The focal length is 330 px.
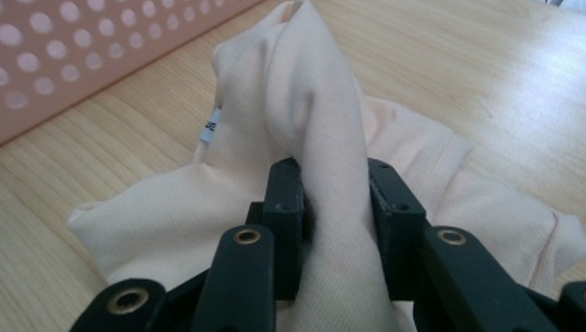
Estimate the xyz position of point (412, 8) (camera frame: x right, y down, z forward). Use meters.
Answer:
(0.116, -0.153, 0.312)

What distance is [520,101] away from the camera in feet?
0.773

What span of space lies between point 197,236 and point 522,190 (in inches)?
7.15

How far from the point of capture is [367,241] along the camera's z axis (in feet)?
0.256

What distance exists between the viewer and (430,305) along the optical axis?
2.64 inches

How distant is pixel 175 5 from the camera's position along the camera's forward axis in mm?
222

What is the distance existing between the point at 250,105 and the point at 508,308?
10.2cm

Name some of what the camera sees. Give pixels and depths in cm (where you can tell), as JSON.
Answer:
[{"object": "cloth", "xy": [299, 83]}, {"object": "basket", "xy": [74, 54], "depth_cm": 18.6}]

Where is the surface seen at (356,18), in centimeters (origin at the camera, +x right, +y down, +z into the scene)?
(5.8, -13.3, 29.2)

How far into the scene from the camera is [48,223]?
0.159 m

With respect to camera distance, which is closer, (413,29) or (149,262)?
(149,262)

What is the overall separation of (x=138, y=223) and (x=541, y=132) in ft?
0.815

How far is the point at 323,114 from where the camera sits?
3.64 inches

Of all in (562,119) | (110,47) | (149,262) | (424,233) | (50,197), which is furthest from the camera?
(562,119)

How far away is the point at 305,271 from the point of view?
3.05 inches

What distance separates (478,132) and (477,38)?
0.125m

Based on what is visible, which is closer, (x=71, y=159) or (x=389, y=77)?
(x=71, y=159)

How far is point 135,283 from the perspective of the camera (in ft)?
0.203
